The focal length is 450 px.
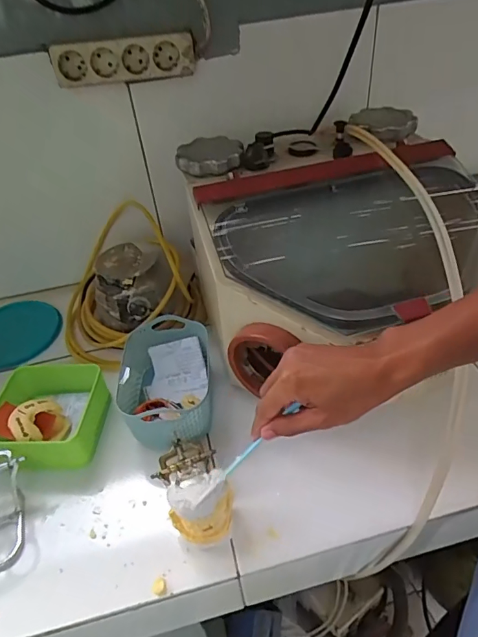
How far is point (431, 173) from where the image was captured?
60.6 centimetres

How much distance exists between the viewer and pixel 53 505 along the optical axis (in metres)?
0.598

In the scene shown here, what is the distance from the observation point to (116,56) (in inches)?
25.24

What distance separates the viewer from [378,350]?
39.2 cm

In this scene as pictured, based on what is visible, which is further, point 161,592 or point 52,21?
point 52,21

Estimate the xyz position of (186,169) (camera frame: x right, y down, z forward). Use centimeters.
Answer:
(-7.4, -21.2, 64.0)

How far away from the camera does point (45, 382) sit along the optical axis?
659 millimetres

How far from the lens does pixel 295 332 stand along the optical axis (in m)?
0.507

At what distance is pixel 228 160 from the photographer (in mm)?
622

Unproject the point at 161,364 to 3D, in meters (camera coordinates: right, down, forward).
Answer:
(-0.116, 0.068, 0.673)

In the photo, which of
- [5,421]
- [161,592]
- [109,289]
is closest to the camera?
[161,592]

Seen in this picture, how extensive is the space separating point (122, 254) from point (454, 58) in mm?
803

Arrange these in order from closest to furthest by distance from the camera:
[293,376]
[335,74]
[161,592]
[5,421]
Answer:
[293,376], [161,592], [5,421], [335,74]

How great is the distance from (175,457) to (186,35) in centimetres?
57.0

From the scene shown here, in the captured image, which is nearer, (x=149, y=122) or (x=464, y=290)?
(x=464, y=290)

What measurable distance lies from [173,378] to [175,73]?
45.1 cm

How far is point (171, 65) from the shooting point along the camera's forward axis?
662 mm

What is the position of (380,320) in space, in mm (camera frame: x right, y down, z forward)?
(151, 2, 480)

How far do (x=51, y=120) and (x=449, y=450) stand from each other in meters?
0.873

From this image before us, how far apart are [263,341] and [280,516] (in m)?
0.202

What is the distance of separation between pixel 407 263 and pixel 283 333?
0.322m

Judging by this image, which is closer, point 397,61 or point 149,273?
point 149,273

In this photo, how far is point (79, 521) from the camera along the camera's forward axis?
530 millimetres
